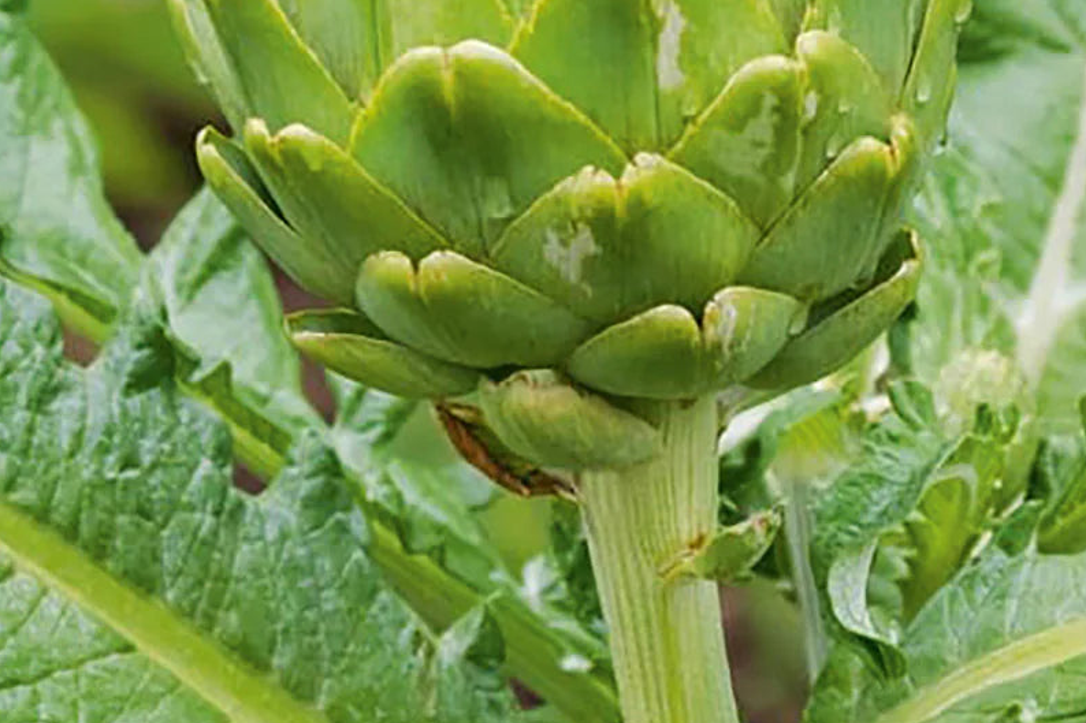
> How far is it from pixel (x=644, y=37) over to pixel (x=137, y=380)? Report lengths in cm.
The 3D distance between pixel (x=644, y=37) and pixel (x=137, y=380) comes to 13 centimetres.
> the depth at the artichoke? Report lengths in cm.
The distance between the camera and the artichoke comes out to 52 centimetres.
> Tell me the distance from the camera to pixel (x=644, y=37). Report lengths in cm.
Looking through the camera, pixel (x=644, y=37) is about 52 centimetres away.
